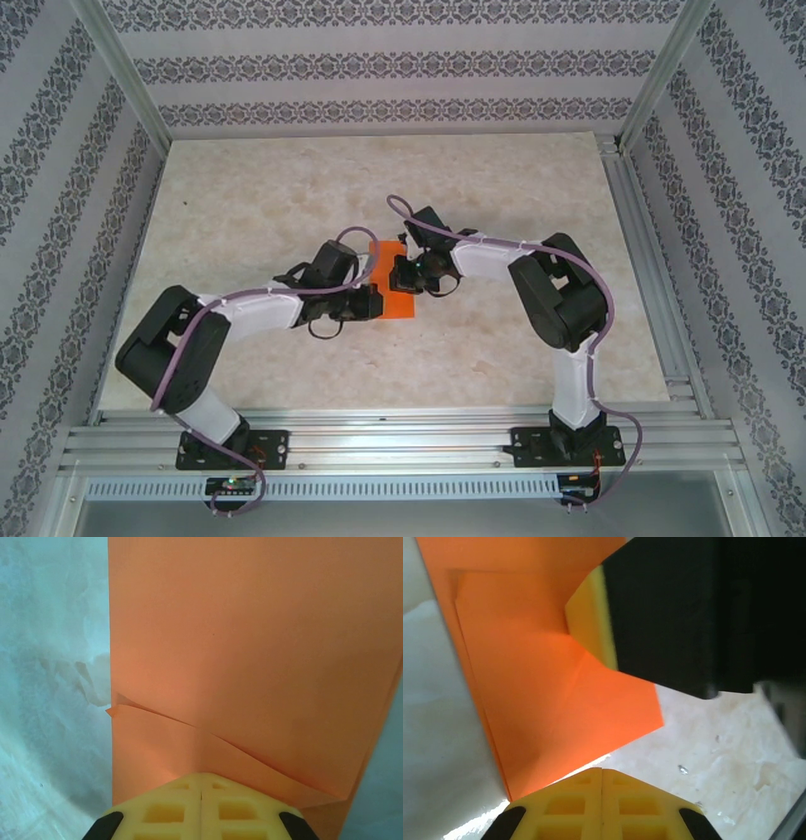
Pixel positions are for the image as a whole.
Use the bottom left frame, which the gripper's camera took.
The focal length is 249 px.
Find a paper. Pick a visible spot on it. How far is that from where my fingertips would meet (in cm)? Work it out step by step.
Where the fingertips would meet: pixel (203, 784), depth ≈ 9.3 cm
Paper: pixel (252, 631), depth ≈ 7.0 cm
Forward = object depth - fingertip depth = 7.0 - 9.3 = -2.3 cm
Right of the fingertips ≈ 1.4 cm
Down from the fingertips ≈ -5.2 cm
Distance = sqrt(forward^2 + right^2 + down^2) = sqrt((-2.3)^2 + 1.4^2 + (-5.2)^2) = 5.9 cm
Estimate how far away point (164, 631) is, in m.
0.087
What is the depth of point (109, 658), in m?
0.106
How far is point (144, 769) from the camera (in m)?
0.110
